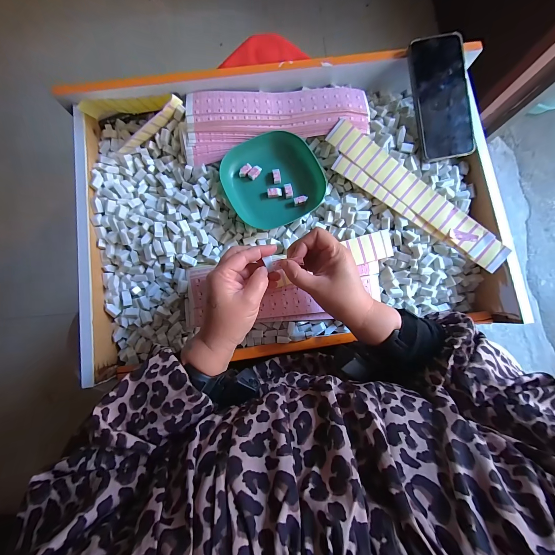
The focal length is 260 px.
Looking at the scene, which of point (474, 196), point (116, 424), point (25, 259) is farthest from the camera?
point (25, 259)

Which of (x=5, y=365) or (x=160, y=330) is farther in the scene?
(x=5, y=365)

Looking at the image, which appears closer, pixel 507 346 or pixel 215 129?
pixel 215 129

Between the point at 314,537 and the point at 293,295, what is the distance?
25.2cm

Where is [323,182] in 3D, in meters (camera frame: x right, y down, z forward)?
(0.066, -0.136, 0.369)

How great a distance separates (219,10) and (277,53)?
0.932m

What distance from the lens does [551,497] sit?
0.156m

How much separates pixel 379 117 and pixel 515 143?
1.097 m

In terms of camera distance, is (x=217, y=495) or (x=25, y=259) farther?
(x=25, y=259)

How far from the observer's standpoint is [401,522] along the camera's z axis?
0.151 metres

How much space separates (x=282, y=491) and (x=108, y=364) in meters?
0.289

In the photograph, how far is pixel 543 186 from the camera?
105.3cm

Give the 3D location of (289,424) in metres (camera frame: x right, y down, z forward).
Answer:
(0.010, 0.129, 0.223)

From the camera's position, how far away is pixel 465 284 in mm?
398

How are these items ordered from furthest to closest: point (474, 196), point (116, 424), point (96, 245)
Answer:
point (474, 196)
point (96, 245)
point (116, 424)

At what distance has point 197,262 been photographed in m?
0.367

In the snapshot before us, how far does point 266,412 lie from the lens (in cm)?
22.9

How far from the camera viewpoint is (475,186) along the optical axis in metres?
0.385

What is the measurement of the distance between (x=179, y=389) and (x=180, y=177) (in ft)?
0.972

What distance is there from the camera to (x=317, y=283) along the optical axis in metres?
0.275

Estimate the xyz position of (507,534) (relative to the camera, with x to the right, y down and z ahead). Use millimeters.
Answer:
(127, 142, 142)

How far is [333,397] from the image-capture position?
0.756ft

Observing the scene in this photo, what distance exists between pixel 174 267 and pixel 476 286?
1.511ft
